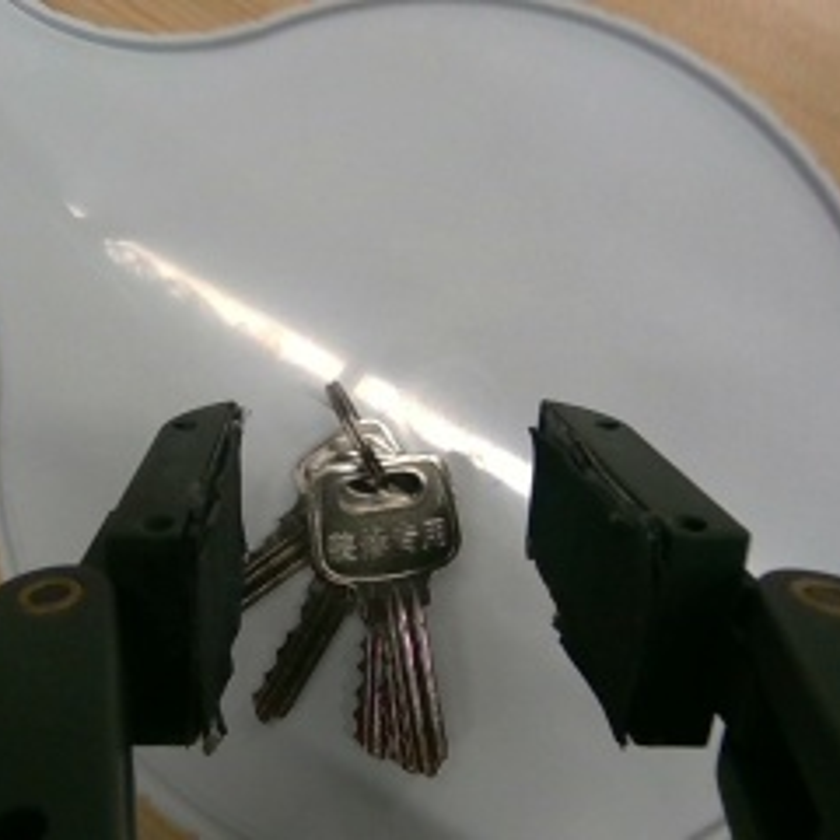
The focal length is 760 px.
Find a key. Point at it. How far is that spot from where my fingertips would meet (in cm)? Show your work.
Where the fingertips would meet: pixel (384, 463), depth ~ 11.2 cm
Key: pixel (383, 526), depth ~ 12.6 cm
Ahead = object depth - fingertip depth = 12.6 - 11.2 = 1.4 cm
Right of the fingertips ~ 0.1 cm
Down from the fingertips ~ 1.1 cm
Distance = sqrt(ahead**2 + right**2 + down**2) = sqrt(1.4**2 + 0.1**2 + 1.1**2) = 1.8 cm
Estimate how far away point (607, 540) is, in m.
0.080
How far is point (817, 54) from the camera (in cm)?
16.0
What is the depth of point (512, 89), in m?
0.149
